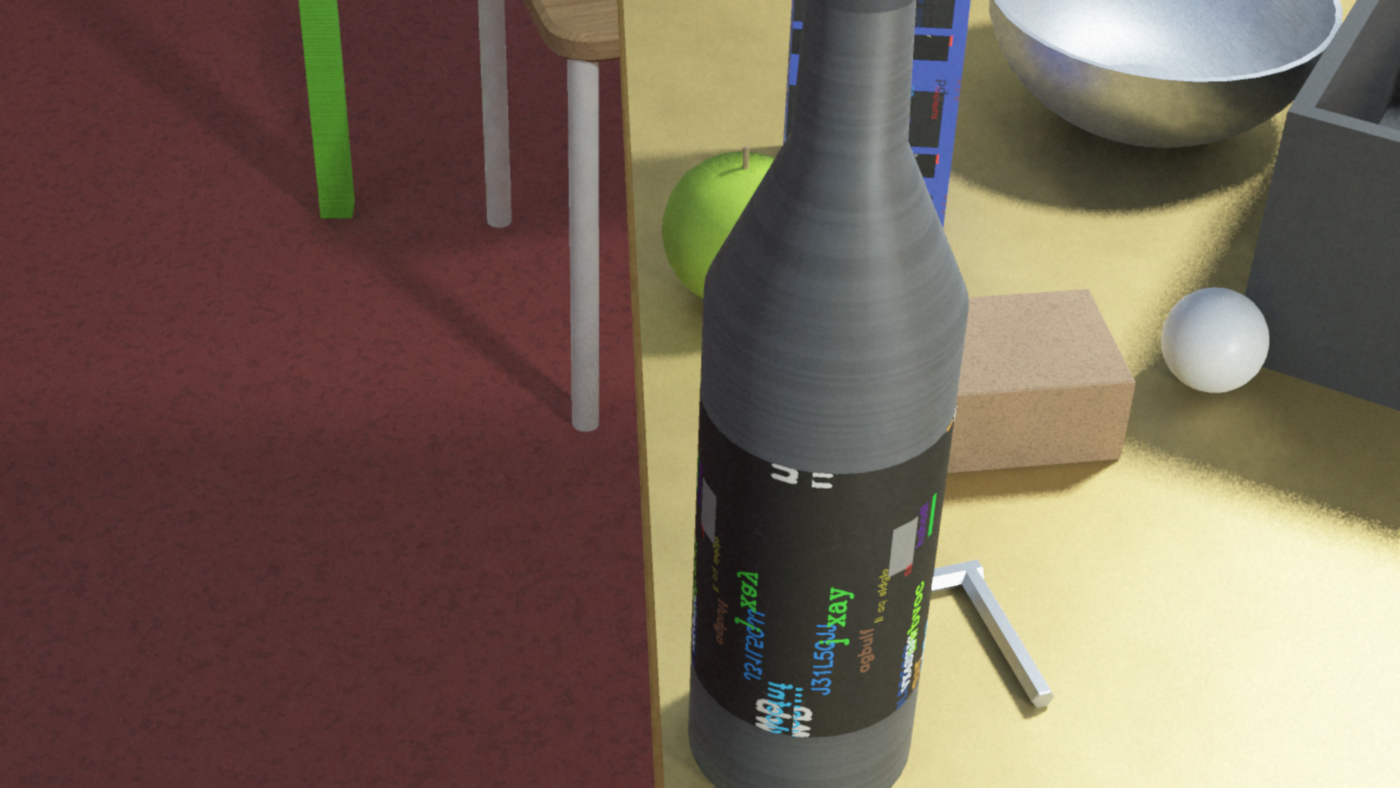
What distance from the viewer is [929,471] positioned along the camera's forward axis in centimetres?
62.4

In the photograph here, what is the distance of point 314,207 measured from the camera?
98.13 inches

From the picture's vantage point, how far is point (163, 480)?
2115 mm

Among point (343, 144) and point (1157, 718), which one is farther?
point (343, 144)

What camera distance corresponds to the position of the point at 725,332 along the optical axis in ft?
1.958

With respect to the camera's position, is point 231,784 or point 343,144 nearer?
point 231,784

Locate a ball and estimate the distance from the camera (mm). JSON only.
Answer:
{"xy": [1215, 340], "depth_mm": 853}

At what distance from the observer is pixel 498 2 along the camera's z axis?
7.518 ft

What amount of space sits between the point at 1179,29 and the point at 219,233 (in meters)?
1.573

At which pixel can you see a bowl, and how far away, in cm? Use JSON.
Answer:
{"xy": [1164, 51], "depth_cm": 108.6}

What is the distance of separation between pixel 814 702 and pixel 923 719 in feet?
0.275

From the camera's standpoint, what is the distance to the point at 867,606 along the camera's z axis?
0.643 meters

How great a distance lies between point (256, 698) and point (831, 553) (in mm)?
1358

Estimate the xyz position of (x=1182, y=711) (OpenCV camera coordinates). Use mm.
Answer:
(167, 110, 743)

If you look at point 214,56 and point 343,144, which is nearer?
point 343,144

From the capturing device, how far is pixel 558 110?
8.771ft

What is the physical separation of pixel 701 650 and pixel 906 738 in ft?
0.256

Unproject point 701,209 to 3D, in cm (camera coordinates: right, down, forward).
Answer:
(0.1, -7.6, 88.0)

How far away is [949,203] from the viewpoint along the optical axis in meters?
0.985
